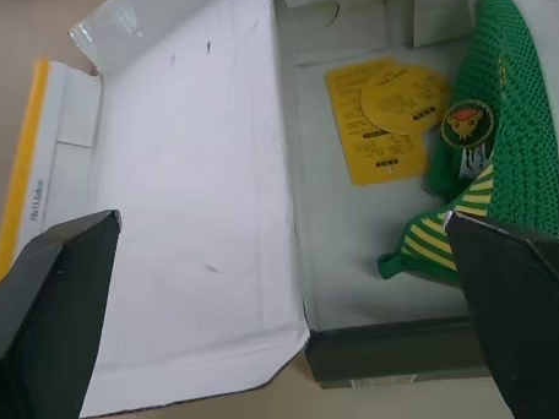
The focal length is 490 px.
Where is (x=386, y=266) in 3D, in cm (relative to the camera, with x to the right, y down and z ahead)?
(4.4, 2.3, 20.2)

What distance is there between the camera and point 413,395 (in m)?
0.190

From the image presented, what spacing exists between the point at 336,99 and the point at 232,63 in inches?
2.92

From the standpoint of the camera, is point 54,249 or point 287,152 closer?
point 54,249

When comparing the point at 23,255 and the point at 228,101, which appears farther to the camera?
the point at 228,101

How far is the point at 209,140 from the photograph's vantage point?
200 millimetres

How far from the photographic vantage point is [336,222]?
0.231 m

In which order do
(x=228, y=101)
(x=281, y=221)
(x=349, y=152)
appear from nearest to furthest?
(x=281, y=221) → (x=228, y=101) → (x=349, y=152)

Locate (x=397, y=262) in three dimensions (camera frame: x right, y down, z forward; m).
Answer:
(0.048, 0.022, 0.201)

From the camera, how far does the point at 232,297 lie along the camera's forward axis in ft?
0.535

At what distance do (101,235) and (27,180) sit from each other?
16.0cm

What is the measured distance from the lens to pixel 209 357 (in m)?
0.160

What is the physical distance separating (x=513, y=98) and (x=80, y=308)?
17.1cm

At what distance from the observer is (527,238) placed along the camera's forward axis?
8.0 cm

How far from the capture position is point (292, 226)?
0.522ft

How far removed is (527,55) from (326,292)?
122 millimetres

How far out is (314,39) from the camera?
264 millimetres

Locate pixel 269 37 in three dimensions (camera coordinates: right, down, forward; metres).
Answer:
(-0.005, -0.071, 0.198)

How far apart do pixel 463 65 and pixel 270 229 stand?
133mm

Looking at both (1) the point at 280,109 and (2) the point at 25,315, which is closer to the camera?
(2) the point at 25,315

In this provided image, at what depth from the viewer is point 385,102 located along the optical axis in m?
0.255

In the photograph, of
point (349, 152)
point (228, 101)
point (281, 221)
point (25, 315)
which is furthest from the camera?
point (349, 152)
